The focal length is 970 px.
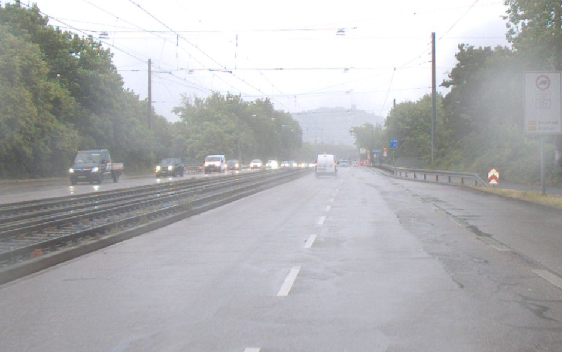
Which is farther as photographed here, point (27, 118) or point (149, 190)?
point (27, 118)

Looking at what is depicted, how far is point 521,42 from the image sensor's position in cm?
4052

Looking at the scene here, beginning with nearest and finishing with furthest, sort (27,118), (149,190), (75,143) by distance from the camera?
(149,190)
(27,118)
(75,143)

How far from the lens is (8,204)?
3122 centimetres

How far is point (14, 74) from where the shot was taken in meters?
72.3

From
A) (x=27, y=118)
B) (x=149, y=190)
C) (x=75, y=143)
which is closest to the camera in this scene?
(x=149, y=190)

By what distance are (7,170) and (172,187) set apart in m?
25.2

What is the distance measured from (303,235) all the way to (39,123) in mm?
58192

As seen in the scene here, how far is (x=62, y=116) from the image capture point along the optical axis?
266 ft

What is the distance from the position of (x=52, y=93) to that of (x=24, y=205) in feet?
149

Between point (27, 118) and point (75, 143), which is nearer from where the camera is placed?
point (27, 118)

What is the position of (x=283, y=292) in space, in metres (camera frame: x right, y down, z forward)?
(0.04, 1.29, 11.32)

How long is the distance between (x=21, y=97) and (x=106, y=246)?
55.3 meters

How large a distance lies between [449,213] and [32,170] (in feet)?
178

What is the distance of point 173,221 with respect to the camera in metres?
22.8

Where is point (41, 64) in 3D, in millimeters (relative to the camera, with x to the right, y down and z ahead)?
(-18388, -8222, 77068)

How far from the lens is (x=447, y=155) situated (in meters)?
78.5

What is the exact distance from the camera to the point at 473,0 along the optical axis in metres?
37.2

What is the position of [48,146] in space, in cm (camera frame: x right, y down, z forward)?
(-1777, -221, 7667)

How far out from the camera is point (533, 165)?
2083 inches

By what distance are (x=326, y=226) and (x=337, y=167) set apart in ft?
177

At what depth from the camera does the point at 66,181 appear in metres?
81.0
